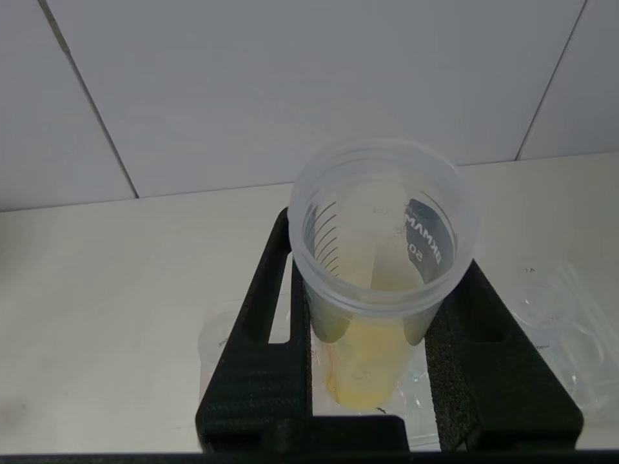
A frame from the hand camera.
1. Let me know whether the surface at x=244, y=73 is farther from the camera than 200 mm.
yes
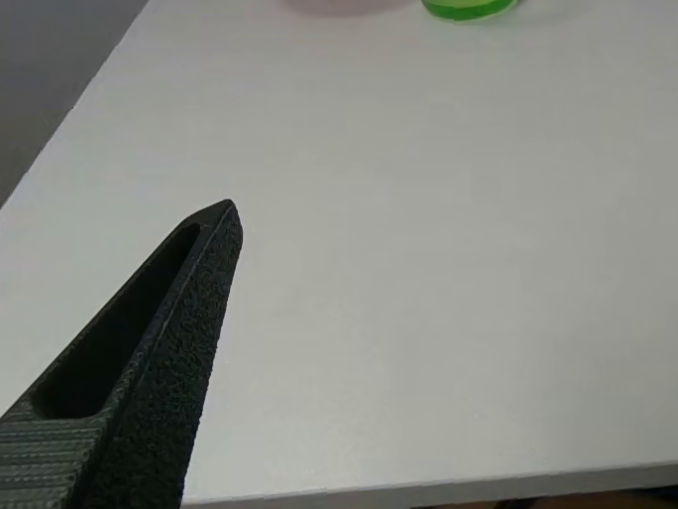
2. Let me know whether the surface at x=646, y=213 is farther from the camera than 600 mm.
no
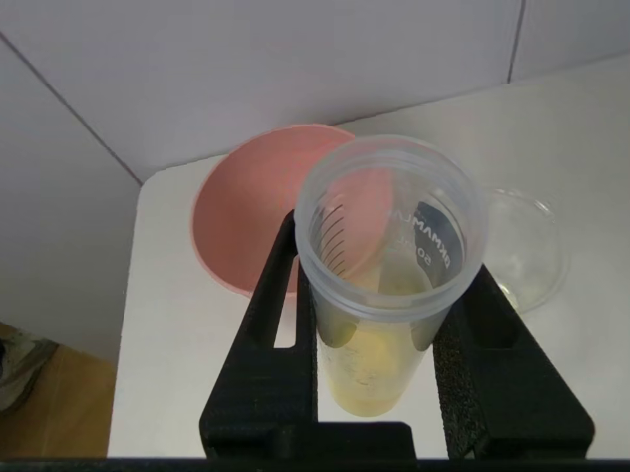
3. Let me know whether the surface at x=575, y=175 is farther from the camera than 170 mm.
yes
